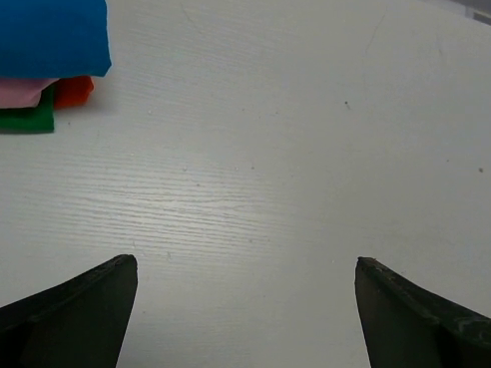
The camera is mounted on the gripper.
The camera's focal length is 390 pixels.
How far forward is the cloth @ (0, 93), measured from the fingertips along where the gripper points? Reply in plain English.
About 0.167 metres, forward only.
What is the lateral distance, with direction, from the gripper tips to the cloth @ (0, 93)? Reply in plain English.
Probably 0.183 metres left.
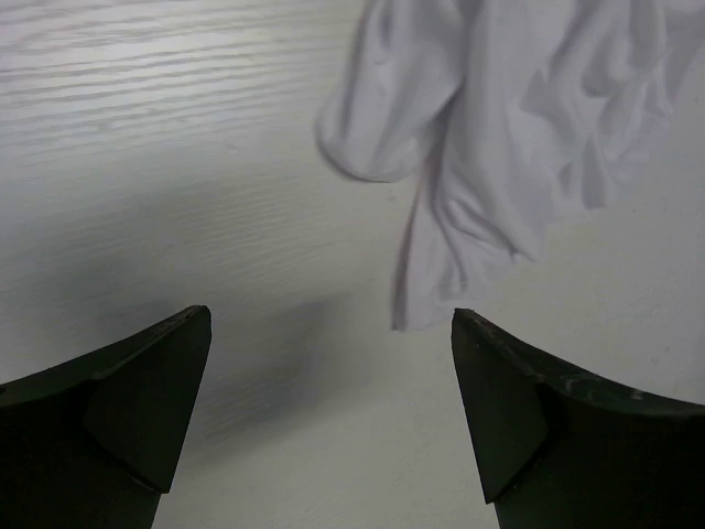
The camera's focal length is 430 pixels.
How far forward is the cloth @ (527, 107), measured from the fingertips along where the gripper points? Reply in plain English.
About 0.145 metres, forward only.
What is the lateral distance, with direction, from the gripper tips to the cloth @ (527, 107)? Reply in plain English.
Probably 0.109 metres right.
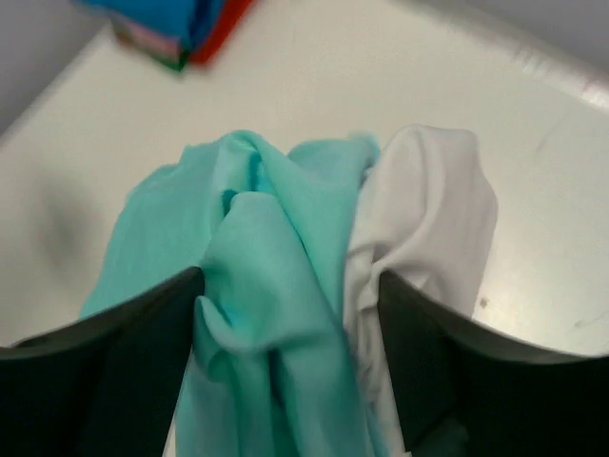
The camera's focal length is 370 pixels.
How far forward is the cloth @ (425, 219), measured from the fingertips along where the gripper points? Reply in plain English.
About 0.017 metres, forward only.
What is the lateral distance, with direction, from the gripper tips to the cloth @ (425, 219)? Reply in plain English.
Probably 0.054 metres right.
